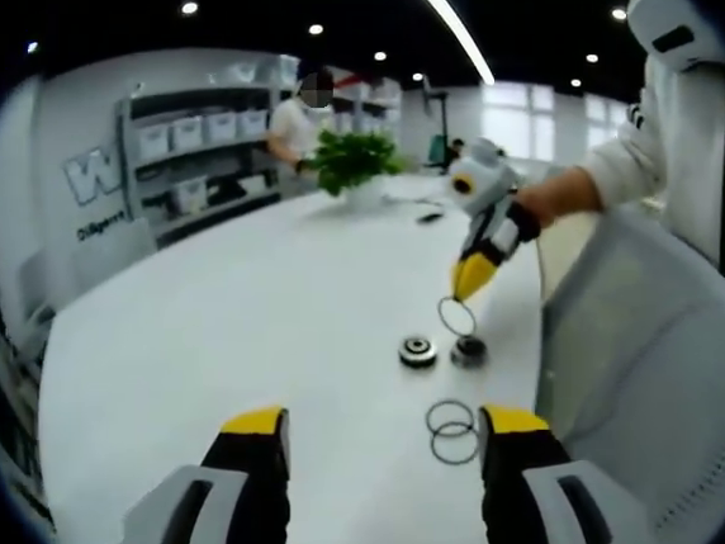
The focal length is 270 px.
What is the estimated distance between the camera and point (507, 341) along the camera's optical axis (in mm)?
294

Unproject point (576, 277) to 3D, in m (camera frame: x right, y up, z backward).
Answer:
(0.307, -0.004, -0.300)

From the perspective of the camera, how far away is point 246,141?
201.9cm

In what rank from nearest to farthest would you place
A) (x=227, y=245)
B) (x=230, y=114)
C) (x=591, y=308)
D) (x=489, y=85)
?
(x=591, y=308), (x=227, y=245), (x=230, y=114), (x=489, y=85)

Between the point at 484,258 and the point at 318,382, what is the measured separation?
0.704ft

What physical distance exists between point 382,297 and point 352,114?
12.355 ft

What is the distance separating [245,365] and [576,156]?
556.2cm

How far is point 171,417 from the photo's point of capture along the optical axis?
214 millimetres

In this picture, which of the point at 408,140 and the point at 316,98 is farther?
the point at 408,140

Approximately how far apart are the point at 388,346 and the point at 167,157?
218.8cm

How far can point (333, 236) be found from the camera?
0.722 meters

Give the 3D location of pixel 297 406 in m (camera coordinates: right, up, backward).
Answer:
(-0.067, -0.133, -0.240)

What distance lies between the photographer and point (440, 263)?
0.514 meters

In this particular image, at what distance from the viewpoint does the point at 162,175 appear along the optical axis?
1935 mm

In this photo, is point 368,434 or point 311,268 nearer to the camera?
point 368,434

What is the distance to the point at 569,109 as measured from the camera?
316.4cm

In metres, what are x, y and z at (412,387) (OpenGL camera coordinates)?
(0.050, -0.117, -0.252)

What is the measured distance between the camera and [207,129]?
68.39 inches

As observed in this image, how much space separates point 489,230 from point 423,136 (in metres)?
5.254

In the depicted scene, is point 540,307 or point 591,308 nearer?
point 591,308

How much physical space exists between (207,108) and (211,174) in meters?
0.724

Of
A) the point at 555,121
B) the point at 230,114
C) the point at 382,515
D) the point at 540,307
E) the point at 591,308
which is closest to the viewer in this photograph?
the point at 382,515

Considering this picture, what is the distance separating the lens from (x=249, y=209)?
2.731 metres
